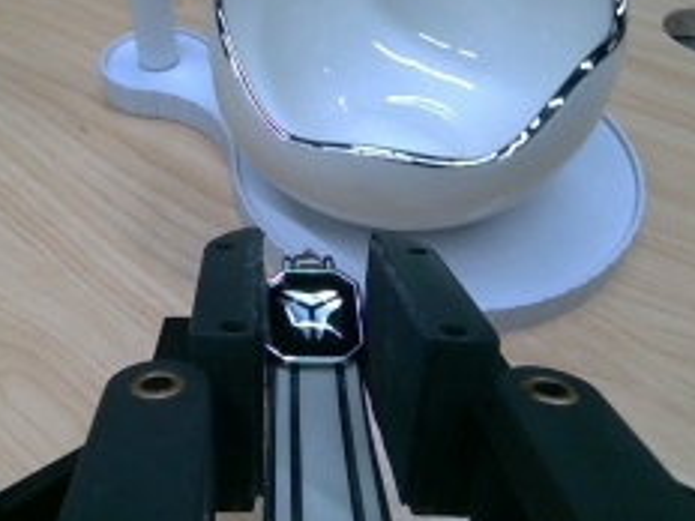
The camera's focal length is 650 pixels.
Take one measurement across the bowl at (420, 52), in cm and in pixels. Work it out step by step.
Real size: about 12.2 cm
Edge pixels: (214, 67), (618, 67)
Size in pixels = 618 - 214 = 404 px
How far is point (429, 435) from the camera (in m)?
0.078
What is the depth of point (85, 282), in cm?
25.4
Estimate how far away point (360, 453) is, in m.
0.085
